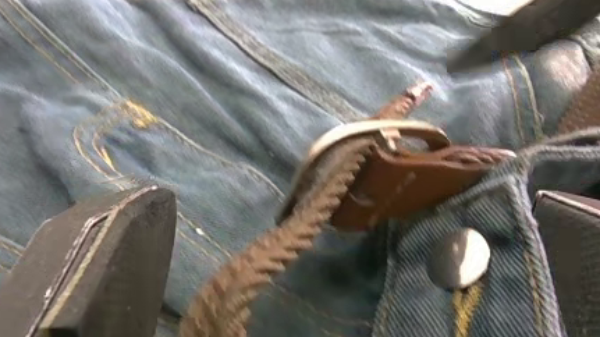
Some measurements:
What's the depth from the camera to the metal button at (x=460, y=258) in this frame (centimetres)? I'd estimate 14.4 cm.
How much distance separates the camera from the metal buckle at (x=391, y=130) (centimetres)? 15.3 cm, roughly.
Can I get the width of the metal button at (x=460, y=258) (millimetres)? Approximately 18 mm.
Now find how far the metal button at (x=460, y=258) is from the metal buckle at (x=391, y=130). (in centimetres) Straight line: 4.0 cm.
